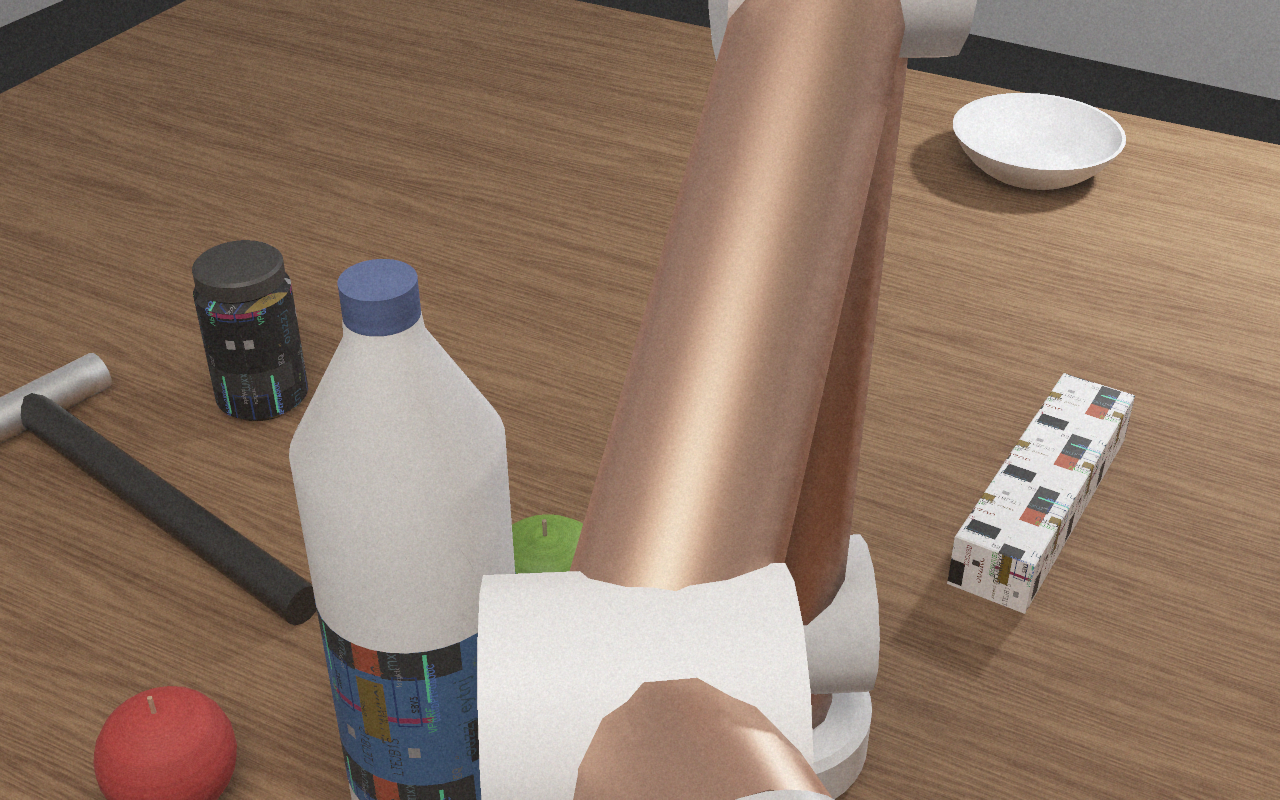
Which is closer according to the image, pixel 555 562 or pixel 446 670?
pixel 446 670

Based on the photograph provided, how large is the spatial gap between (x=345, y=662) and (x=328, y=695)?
0.182 m

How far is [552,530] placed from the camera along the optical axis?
0.815 meters

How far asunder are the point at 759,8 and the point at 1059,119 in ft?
2.962

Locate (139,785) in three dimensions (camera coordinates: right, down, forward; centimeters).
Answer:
(-23.6, 18.2, 70.9)

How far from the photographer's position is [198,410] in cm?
101.8

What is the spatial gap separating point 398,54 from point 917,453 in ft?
2.480

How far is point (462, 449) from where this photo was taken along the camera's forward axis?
0.590 meters

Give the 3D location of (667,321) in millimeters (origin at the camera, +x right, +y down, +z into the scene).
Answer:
(8, -23, 435)

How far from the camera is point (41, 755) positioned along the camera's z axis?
0.781 meters

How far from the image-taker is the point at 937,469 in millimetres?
966

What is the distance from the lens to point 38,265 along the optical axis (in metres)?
1.168

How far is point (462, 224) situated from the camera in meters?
1.217

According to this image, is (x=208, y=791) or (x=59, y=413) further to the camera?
(x=59, y=413)

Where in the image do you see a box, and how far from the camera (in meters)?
[1040, 493], 0.888 meters

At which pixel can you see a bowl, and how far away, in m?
(1038, 139), 1.316 m

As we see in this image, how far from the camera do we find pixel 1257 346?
1076 mm

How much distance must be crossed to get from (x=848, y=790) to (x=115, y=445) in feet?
1.672
